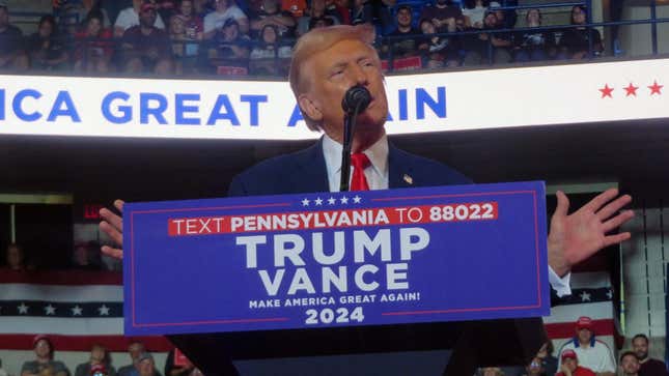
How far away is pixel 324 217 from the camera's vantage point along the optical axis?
10.5ft

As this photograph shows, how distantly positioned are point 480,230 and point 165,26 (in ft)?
42.5

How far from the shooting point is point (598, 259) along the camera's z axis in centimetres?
1482

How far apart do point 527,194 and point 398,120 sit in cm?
1022

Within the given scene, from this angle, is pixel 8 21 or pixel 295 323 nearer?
pixel 295 323

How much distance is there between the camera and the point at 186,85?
1341 centimetres

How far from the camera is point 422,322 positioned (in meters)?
3.19

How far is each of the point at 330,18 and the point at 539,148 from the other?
268cm

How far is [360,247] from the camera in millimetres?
3215

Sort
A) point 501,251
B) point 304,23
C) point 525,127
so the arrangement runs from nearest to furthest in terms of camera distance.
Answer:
1. point 501,251
2. point 525,127
3. point 304,23

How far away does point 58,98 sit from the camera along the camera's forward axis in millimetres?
13203

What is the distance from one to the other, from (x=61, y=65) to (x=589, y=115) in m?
5.54

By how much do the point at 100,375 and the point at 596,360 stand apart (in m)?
4.63

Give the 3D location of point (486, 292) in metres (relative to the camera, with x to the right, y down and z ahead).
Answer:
(0.34, 0.24, 3.16)

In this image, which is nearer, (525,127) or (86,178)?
(525,127)

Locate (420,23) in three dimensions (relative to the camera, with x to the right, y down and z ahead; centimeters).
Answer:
(91, -174, 1477)

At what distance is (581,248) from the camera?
334cm

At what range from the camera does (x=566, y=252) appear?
3.35m

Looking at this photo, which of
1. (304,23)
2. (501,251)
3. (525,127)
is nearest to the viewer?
(501,251)

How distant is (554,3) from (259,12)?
352 centimetres

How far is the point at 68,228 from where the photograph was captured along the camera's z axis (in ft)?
53.9

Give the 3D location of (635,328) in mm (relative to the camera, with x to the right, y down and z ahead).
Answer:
(3296, 1546, 15328)

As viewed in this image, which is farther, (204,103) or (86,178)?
(86,178)
